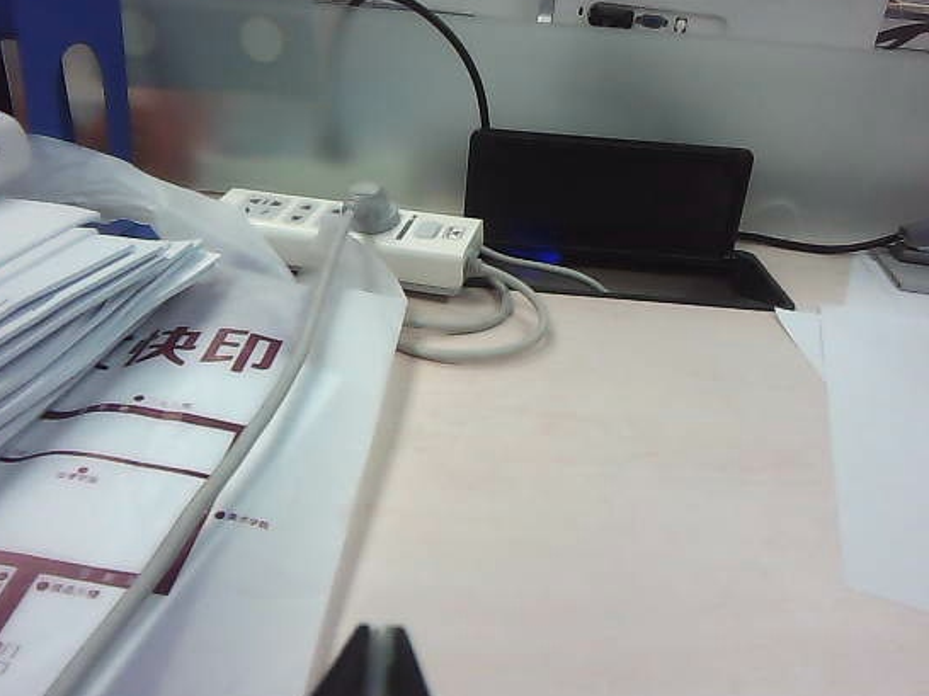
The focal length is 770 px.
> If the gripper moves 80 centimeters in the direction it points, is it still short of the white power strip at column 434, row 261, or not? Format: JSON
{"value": false}
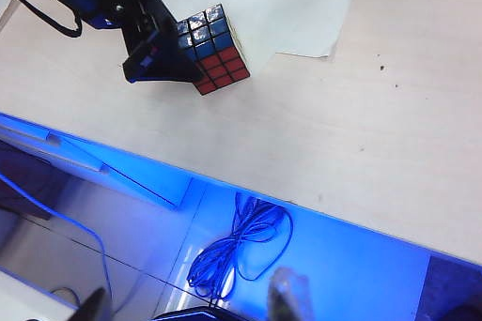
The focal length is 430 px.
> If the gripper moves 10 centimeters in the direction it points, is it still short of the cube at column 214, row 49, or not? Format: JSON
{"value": true}
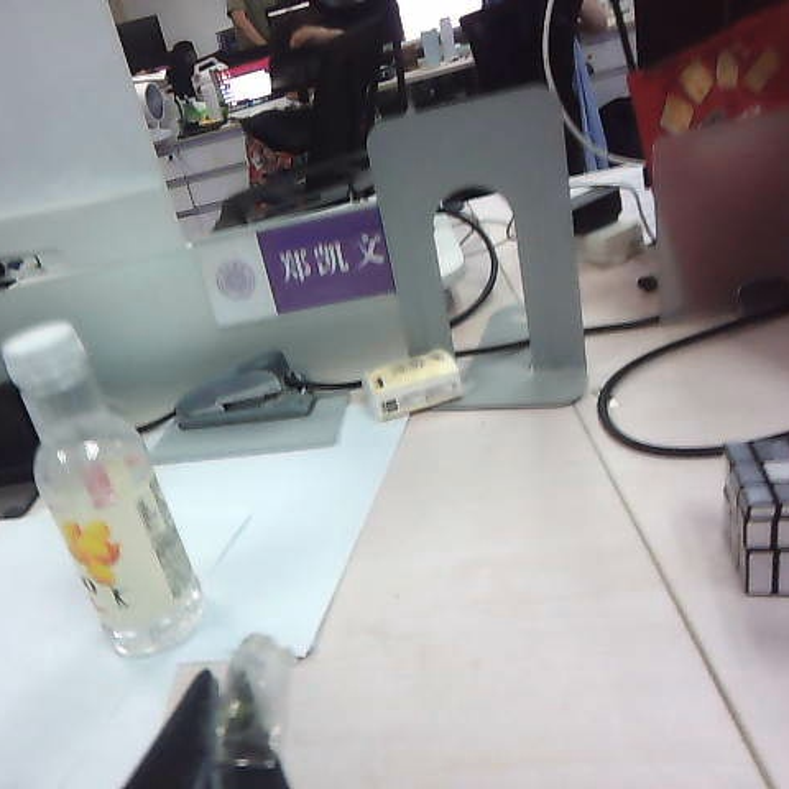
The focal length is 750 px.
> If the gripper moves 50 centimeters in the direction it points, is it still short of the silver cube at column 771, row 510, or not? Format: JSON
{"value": false}
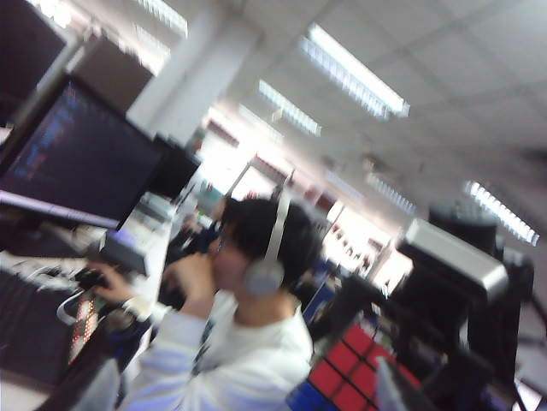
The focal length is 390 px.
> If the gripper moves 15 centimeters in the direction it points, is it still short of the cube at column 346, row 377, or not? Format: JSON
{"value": false}
